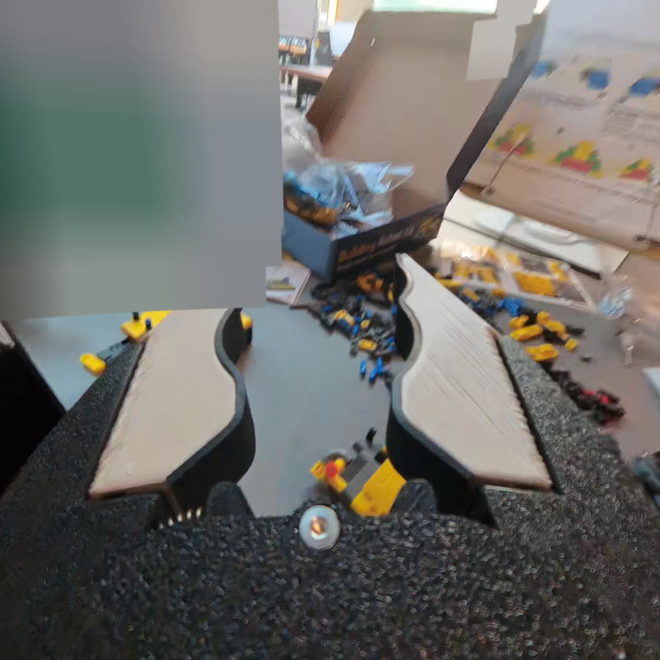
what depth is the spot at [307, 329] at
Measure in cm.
35.4 cm.

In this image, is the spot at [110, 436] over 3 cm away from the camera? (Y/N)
Y.

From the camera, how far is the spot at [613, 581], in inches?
2.1 in.

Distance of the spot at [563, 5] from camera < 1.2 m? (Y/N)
Y.

